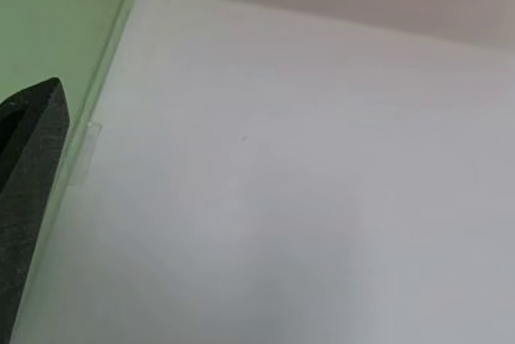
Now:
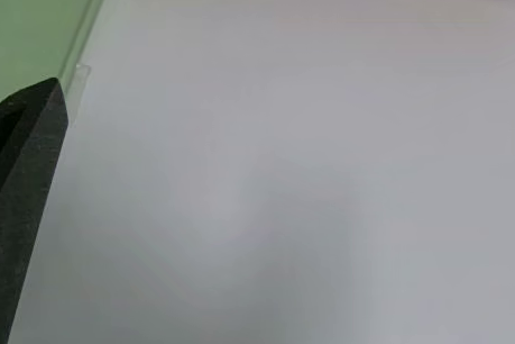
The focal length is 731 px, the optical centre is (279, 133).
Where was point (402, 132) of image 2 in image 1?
[405, 181]
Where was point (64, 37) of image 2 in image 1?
[76, 96]
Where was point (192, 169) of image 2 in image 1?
[201, 223]
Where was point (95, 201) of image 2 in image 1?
[108, 258]
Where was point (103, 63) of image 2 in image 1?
[114, 121]
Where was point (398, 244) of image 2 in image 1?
[403, 294]
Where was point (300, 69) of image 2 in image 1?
[304, 121]
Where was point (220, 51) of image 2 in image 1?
[226, 105]
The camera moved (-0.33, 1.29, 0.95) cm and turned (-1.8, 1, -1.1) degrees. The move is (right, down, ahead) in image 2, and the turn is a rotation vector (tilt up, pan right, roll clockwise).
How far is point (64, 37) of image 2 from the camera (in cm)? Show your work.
Same point in image 1: (76, 96)
Lens distortion: small
Without the rotation = (76, 96) rotated by (1.8, -1, 1.1) degrees = (63, 69)
Disparity in y = 69 - 37 = 32 px
Pixels from centre = 69 - 133 = -64 px
Depth = (focal length * move down - pixels from centre * move ahead) / disparity = (731 * 1.29 - (-64) * 0.95) / 32 = (942.99 - (-60.8)) / 32 = 1003.79 / 32 = 31.4 cm
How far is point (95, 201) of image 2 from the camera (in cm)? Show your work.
Same point in image 1: (108, 258)
Lens distortion: small
Without the rotation = (108, 258) rotated by (1.8, -1, 1.1) degrees = (93, 232)
Disparity in y = 232 - 201 = 31 px
Pixels from centre = 232 - 133 = 99 px
Depth = (focal length * move down - pixels from centre * move ahead) / disparity = (731 * 1.29 - 99 * 0.95) / 31 = (942.99 - 94.05) / 31 = 848.94 / 31 = 27.4 cm
